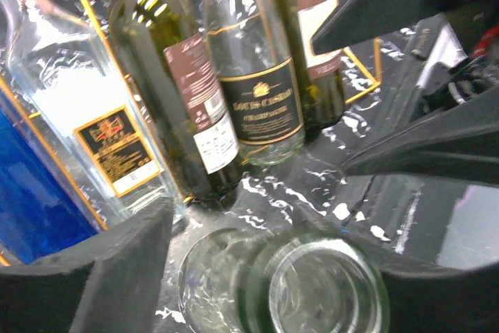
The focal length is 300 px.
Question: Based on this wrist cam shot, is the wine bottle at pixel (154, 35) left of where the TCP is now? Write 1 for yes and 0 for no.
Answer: 1

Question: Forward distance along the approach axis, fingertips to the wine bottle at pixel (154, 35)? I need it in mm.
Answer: about 152 millimetres

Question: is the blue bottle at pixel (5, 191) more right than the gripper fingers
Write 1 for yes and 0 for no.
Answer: 0

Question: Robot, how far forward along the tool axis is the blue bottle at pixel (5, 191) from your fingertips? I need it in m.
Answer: about 0.044 metres

